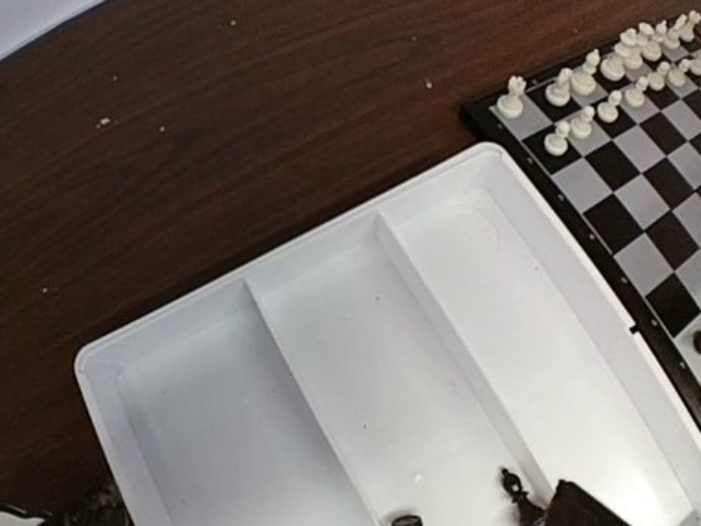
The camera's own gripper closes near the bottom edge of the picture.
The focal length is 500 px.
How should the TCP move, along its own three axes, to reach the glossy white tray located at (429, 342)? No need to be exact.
0.05 m right, 0.07 m down, 0.17 m forward.
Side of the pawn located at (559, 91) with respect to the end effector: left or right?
Right.
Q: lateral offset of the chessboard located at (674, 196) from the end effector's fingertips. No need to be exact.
0.23 m right.
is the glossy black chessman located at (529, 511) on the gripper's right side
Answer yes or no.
Yes.
